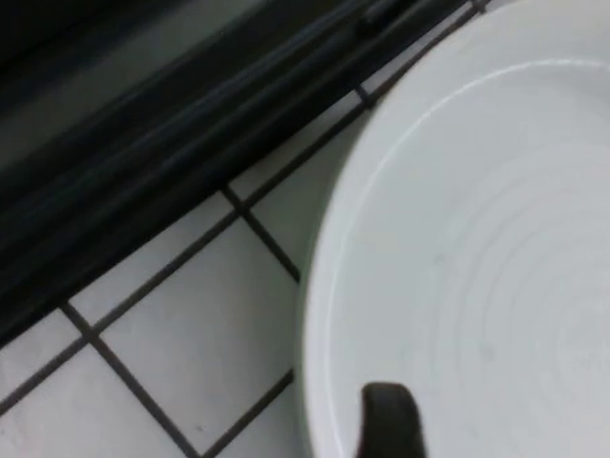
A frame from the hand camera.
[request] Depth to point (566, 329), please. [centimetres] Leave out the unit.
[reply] 31.1
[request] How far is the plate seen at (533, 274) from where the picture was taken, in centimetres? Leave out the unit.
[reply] 30.9
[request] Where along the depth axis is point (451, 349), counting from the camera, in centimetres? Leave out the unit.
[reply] 29.0
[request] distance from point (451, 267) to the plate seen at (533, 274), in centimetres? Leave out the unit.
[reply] 3.6
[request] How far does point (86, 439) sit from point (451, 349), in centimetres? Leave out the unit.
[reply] 12.7
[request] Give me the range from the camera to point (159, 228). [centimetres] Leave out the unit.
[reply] 27.9
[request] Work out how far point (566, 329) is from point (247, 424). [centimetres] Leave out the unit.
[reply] 12.5
